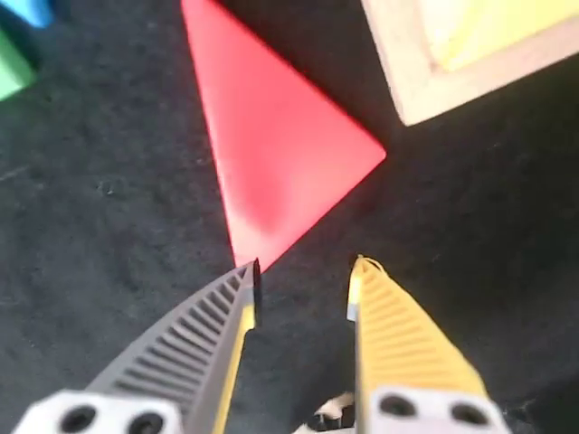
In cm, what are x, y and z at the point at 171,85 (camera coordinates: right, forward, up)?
(-3.2, 11.1, 3.6)

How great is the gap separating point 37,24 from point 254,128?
5.7 centimetres

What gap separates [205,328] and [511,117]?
104 mm

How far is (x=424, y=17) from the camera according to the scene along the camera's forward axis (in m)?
0.10

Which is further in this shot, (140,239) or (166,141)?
(140,239)

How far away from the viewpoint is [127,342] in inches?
6.89

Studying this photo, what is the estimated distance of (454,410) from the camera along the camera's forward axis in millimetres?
74

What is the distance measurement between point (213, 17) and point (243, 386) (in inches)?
6.36

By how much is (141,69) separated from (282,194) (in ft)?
0.17

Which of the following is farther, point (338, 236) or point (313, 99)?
point (338, 236)

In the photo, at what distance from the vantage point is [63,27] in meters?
0.10

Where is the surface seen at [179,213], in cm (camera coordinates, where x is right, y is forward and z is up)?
(-3.7, 13.7, 0.1)

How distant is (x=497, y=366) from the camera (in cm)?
19.5

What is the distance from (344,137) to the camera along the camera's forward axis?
11.8 centimetres

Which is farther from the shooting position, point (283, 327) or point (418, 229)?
point (283, 327)

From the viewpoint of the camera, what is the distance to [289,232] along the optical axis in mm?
138

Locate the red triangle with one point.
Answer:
(272, 153)

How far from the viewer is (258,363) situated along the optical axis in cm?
18.6
